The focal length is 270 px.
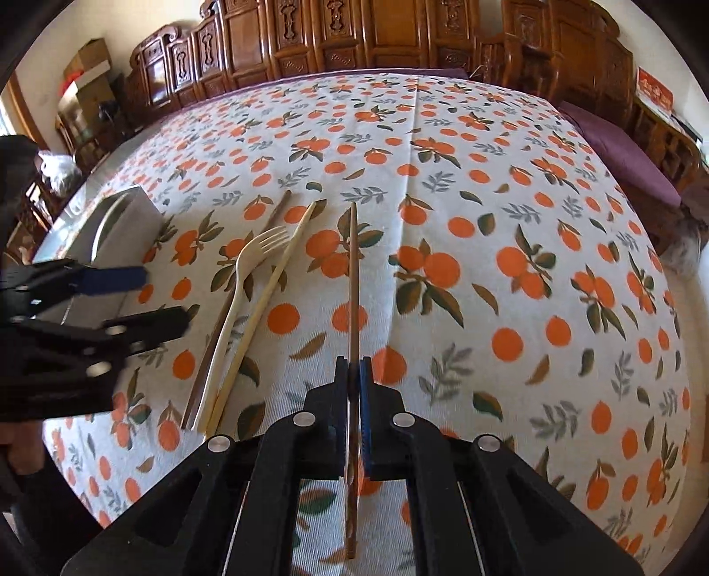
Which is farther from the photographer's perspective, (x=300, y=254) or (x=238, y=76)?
(x=238, y=76)

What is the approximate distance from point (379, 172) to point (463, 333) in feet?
0.541

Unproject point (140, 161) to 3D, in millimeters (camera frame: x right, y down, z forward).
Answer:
(-467, -302, 404)

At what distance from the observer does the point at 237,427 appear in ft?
0.440

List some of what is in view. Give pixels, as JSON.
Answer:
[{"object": "brown chopstick", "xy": [353, 274]}]

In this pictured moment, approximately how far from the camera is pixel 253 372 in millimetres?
150

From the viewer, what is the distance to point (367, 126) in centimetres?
28.6

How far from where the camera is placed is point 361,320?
0.160 metres

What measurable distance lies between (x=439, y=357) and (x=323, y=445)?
9.2 centimetres

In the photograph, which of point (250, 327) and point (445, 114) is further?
point (445, 114)

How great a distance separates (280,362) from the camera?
15.2 centimetres

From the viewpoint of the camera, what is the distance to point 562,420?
0.111m

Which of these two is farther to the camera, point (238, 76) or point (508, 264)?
point (238, 76)

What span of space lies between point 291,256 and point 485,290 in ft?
0.441

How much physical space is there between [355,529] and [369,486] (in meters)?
0.026

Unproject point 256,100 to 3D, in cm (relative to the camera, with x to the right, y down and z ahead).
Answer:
(-20.0, -41.2, 43.1)

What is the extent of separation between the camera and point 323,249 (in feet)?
0.626

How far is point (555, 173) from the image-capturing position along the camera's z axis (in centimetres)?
21.7
